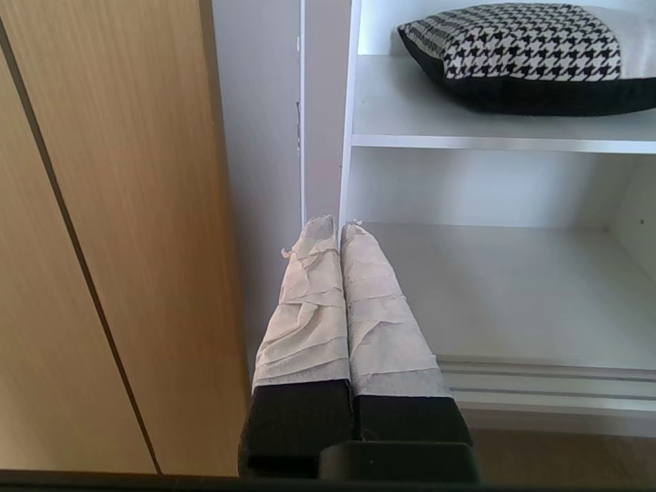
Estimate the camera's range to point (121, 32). approximately 0.302 meters
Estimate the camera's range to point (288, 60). approximately 0.452 meters
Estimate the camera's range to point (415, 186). approximately 1.168 meters
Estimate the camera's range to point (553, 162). approximately 1.081 meters
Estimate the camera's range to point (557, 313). approximately 1.007 meters
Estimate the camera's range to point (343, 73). approximately 0.464 meters
